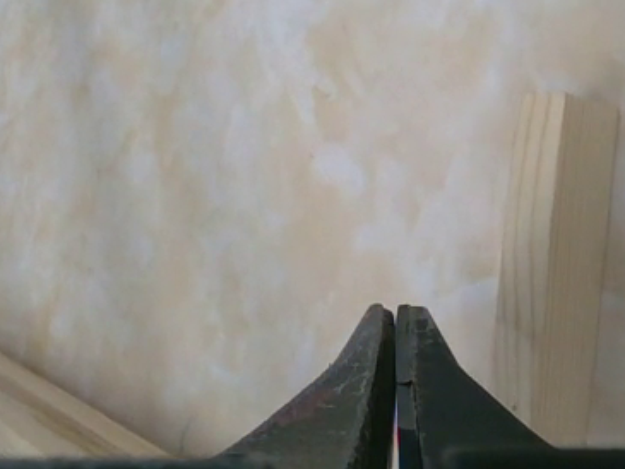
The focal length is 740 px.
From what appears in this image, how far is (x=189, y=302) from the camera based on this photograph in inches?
11.63

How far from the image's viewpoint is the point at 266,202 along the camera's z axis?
0.853 ft

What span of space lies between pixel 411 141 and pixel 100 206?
199mm

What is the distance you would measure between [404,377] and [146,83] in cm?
25.5

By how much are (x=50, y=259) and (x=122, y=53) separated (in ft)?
0.388

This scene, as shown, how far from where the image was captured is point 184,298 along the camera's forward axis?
299 mm

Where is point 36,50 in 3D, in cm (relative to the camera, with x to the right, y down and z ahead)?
(-15.0, -10.2, 43.0)

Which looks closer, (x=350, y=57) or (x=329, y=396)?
(x=329, y=396)

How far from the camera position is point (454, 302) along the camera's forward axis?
193 mm

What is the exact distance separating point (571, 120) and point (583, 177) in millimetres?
13

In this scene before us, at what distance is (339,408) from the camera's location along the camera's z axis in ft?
0.304

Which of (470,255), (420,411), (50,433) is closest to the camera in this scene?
(420,411)

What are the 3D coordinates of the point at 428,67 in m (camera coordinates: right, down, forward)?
(0.033, -0.047, 0.203)

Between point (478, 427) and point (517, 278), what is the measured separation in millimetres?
82

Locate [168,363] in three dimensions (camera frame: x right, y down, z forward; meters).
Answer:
(-0.056, 0.051, 0.306)

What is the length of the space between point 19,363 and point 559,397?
1.124ft

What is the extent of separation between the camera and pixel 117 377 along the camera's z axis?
339 mm

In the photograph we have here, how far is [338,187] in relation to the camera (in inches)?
9.09

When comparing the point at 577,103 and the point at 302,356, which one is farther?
the point at 302,356

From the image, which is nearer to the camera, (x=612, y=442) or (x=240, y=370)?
(x=612, y=442)

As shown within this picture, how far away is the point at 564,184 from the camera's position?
0.509ft

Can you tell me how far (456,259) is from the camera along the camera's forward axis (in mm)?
193

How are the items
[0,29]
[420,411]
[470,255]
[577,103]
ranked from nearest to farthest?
[420,411] → [577,103] → [470,255] → [0,29]
